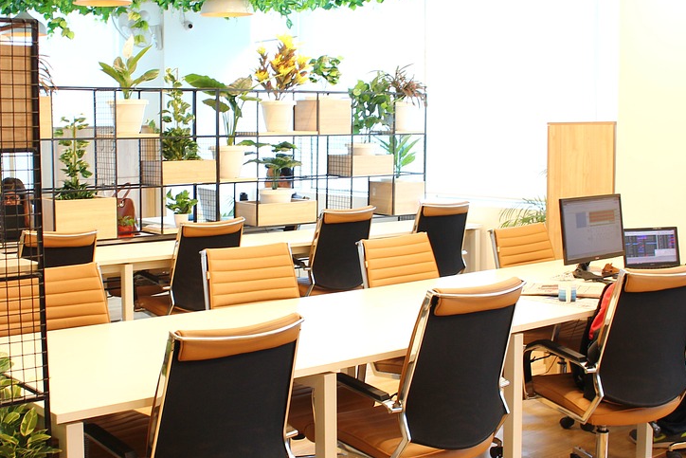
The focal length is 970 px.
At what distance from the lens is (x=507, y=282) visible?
331 cm

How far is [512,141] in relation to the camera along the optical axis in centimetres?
850

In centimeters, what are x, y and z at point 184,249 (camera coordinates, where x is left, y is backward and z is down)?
(91, -554, 12)

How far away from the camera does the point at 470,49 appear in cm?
878

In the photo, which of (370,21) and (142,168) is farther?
(370,21)

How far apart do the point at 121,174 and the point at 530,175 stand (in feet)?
11.4

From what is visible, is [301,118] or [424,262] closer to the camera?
[424,262]

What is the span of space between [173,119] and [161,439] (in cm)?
420

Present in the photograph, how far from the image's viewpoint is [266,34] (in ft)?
36.6

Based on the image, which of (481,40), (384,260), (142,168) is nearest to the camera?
(384,260)

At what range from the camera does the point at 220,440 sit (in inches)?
106

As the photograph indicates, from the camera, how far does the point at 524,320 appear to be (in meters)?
3.91

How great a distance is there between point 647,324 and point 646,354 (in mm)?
126

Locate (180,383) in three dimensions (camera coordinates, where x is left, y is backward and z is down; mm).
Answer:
(434, -2573, 412)

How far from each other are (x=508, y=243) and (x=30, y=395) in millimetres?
3160

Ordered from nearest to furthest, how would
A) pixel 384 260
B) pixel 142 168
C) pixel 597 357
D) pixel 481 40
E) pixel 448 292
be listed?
1. pixel 448 292
2. pixel 597 357
3. pixel 384 260
4. pixel 142 168
5. pixel 481 40

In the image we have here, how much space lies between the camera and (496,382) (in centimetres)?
338

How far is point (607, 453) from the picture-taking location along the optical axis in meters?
4.40

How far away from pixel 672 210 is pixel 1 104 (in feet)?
13.6

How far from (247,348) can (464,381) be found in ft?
3.04

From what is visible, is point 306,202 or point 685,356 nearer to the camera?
point 685,356

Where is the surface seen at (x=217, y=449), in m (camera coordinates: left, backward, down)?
(0.35, -2.70, 0.62)

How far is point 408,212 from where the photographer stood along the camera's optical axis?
7848 millimetres
